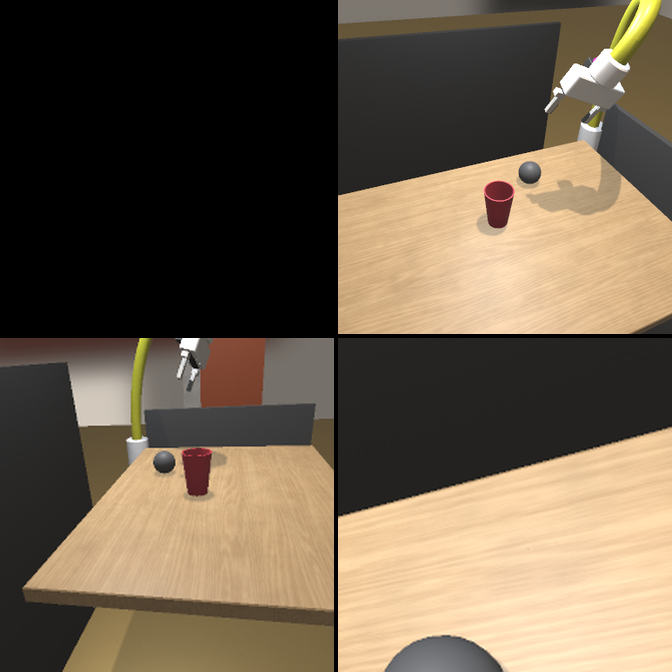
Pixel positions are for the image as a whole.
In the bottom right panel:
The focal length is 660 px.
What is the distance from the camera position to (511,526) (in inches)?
15.07

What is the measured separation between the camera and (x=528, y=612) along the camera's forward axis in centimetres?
36.1

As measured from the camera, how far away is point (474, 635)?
362mm

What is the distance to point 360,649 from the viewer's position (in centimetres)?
37.4

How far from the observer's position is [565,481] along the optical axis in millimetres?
386

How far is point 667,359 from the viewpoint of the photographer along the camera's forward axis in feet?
2.633
